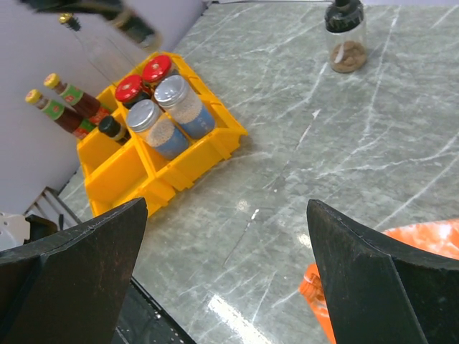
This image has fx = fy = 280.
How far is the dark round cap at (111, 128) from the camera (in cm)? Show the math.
Real size ~ 4.1 cm
Edges: (102, 119), (117, 134)
Apparent size = sqrt((117 - 102)**2 + (134 - 119)**2) = 21 px
Distance from the camera = focal length * real size / apparent size = 280 * 4.1 / 21 = 54.7 cm
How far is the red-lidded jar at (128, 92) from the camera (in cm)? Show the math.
Real size ~ 6.3 cm
Edges: (116, 99), (145, 84)
Apparent size = sqrt((145 - 116)**2 + (99 - 84)**2) = 33 px
Distance from the camera = focal length * real size / apparent size = 280 * 6.3 / 33 = 53.5 cm
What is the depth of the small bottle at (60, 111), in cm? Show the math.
Real size ~ 4.0 cm
Edges: (54, 120), (64, 106)
Apparent size = sqrt((64 - 54)**2 + (120 - 106)**2) = 17 px
Distance from the camera = focal length * real size / apparent size = 280 * 4.0 / 17 = 65.9 cm
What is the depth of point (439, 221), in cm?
32.1
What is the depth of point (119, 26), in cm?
38.6
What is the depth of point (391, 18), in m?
0.538
